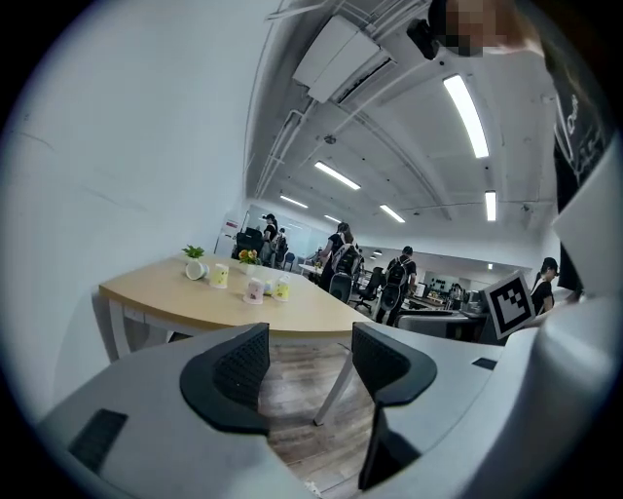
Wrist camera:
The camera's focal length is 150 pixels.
**Are the camera and the point at <221, 247> less than 6 metres apart?**
Yes

**Camera-to-point at <335, 361> range? [m]**
1.33 metres

**Can you tell me which is farther away, the point at <416, 155> or the point at <333, 299>?**
The point at <416, 155>

**From the camera's point of view, is the point at <383, 245> or the point at <222, 187> farther away?**
The point at <383, 245>

**Need depth of the point at <374, 233> from the camera. [m]**
5.88 metres

**how far apart the point at <222, 187> and the point at <333, 299>
[m]**
1.72 metres

**How far would I have to move to get from the point at <335, 361> to the point at <383, 245> in a straight line? [m]**
5.10 metres

